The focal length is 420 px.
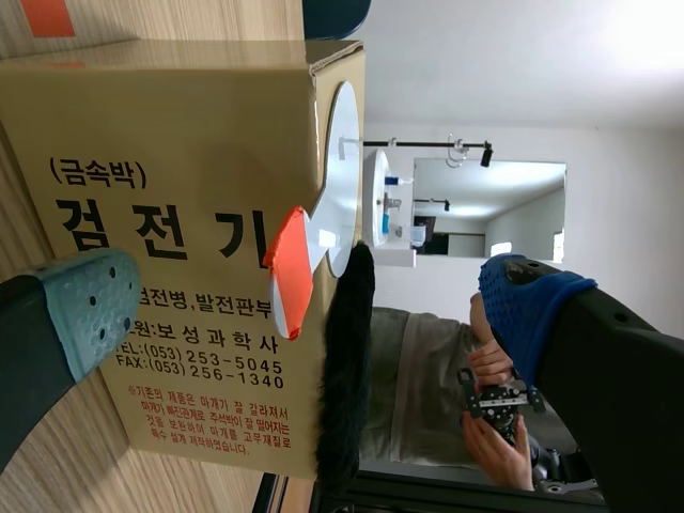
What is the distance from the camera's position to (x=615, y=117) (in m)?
2.191

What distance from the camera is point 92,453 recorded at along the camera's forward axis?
193mm

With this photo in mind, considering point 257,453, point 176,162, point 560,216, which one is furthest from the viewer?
point 560,216

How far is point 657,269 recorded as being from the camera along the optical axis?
229.4 centimetres

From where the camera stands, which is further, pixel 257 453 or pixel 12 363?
pixel 257 453

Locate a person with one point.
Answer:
[498,453]

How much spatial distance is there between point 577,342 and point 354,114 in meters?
0.118

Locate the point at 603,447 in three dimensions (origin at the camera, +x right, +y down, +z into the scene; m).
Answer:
(0.046, 0.035, 0.074)

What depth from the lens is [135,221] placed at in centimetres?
13.8

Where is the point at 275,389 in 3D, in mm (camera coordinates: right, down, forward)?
(-29, 54, 167)

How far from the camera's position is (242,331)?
0.507ft

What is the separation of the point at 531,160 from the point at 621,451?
2.611 metres

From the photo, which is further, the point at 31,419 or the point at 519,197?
the point at 519,197

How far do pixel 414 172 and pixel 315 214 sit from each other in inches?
101.93

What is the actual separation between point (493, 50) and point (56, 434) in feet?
6.240

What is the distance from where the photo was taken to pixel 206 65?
0.378ft

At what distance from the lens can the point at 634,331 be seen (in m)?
0.068

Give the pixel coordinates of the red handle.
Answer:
[286,273]

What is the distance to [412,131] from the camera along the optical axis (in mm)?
2515
